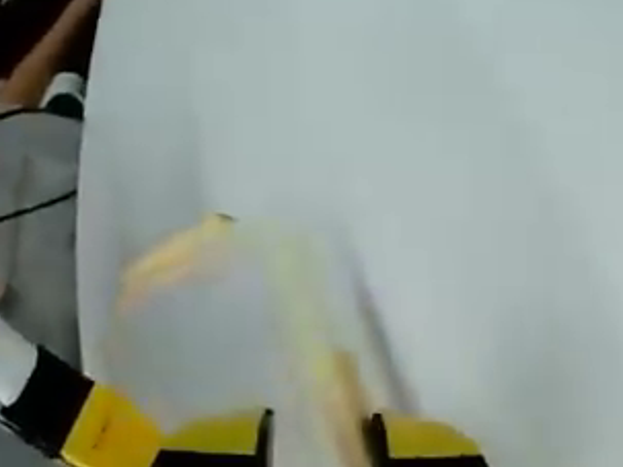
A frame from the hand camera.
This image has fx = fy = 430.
Camera-to-spot at (56, 295) range?
a) 22.4 cm b) 15.2 cm c) 33.0 cm
c) 33.0 cm
What is the Euclidean distance between the container near (235, 342) and the spot at (406, 151)?
a) 4.3 cm b) 7.6 cm c) 13.5 cm
c) 13.5 cm
need distance the spot at (541, 140) to the spot at (214, 307)
a) 19.3 cm b) 10.3 cm
a) 19.3 cm
